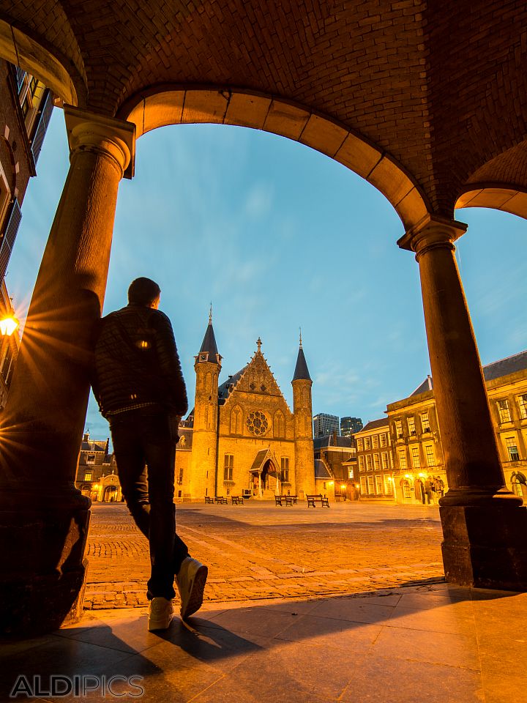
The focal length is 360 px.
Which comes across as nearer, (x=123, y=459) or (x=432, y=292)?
(x=123, y=459)

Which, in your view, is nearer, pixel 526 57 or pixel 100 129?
pixel 100 129

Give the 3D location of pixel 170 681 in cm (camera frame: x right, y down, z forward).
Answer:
(-36, 127, 140)

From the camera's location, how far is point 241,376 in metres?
35.3

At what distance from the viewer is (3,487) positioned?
2.24 m

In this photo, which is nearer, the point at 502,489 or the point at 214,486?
the point at 502,489

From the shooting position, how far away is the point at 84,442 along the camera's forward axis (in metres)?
51.2

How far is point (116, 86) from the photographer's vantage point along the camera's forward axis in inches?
143

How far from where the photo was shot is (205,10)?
13.7ft

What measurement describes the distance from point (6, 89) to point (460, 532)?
14757mm

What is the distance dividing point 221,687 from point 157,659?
1.34 feet

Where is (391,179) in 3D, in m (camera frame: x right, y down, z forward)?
(1.89, -2.56, 5.39)

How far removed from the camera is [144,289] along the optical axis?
8.73ft

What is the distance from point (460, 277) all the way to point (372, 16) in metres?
3.48

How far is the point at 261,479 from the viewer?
32469mm

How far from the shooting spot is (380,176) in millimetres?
5473

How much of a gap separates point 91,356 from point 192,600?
1743 millimetres

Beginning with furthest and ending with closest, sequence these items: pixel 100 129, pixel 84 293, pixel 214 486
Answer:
pixel 214 486 → pixel 100 129 → pixel 84 293

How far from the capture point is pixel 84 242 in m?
2.96

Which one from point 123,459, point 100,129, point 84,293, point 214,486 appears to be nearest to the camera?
point 123,459

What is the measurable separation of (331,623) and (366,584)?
154cm

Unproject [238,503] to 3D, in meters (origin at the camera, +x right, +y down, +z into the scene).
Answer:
(-1.87, 11.59, 27.78)

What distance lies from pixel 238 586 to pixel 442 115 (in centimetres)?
638
